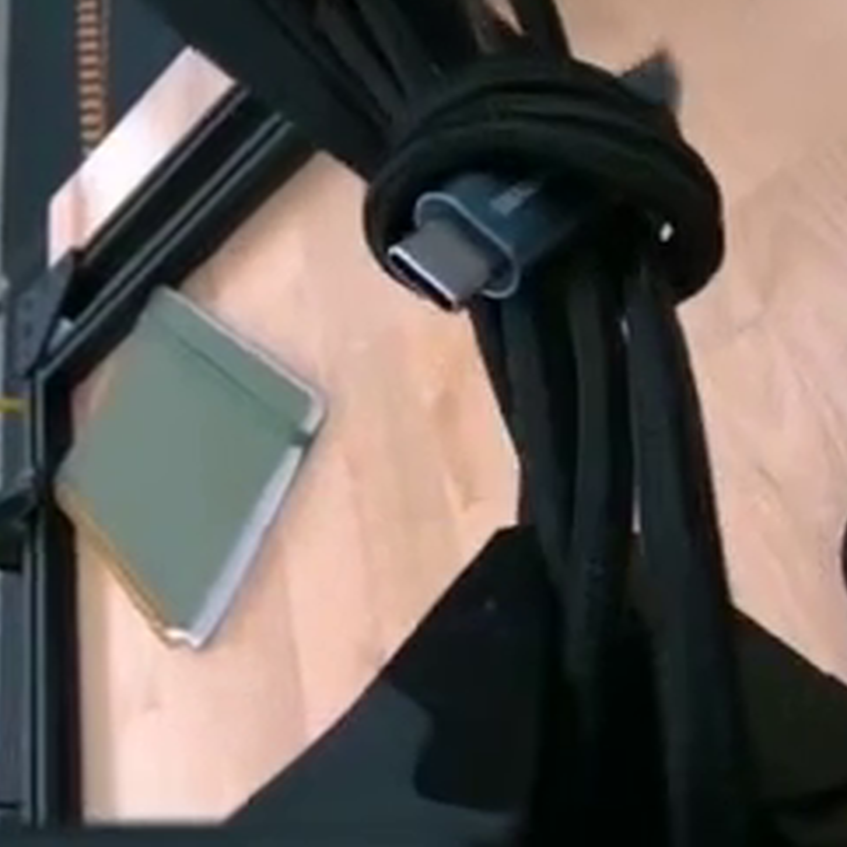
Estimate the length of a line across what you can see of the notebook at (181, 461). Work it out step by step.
Actual size ≈ 13.1 cm
Endpoints: (122, 581), (243, 340)
Apparent size = √((243 - 122)² + (581 - 340)²) = 270 px
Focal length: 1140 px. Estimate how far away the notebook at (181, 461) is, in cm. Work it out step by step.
Distance = focal length · actual size / apparent size = 1140 · 13.1 / 270 = 55.3 cm
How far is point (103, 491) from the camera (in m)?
0.59
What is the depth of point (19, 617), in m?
0.60
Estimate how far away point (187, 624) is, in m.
0.51
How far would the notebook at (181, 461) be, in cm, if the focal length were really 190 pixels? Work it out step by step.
Distance = focal length · actual size / apparent size = 190 · 13.1 / 270 = 9.2 cm
